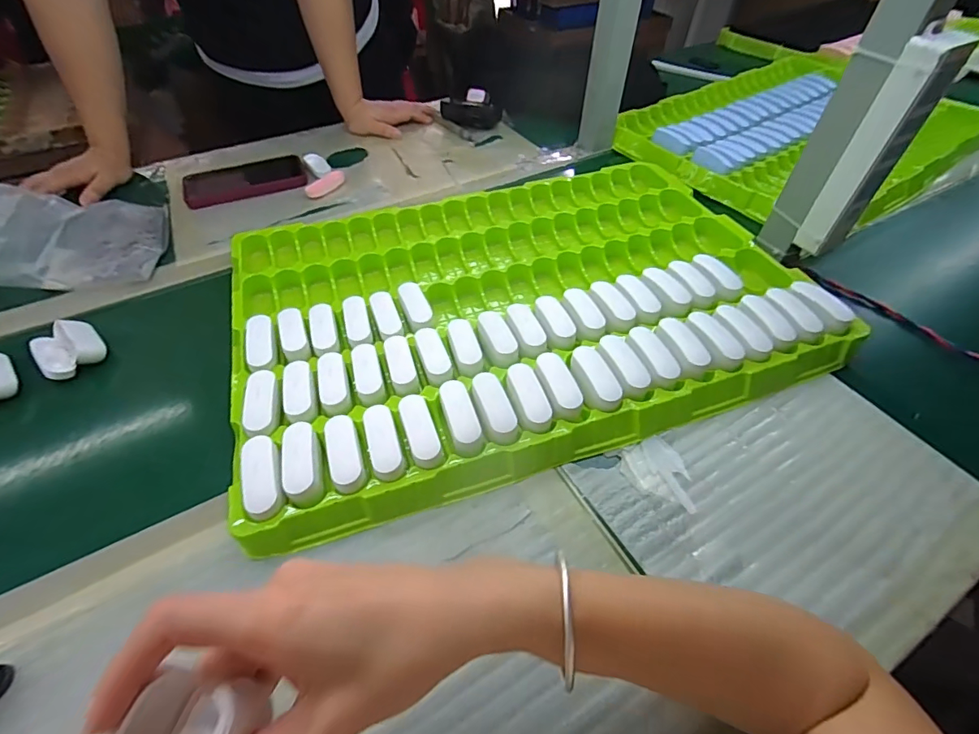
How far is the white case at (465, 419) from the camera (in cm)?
37.8
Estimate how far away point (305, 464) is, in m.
0.340
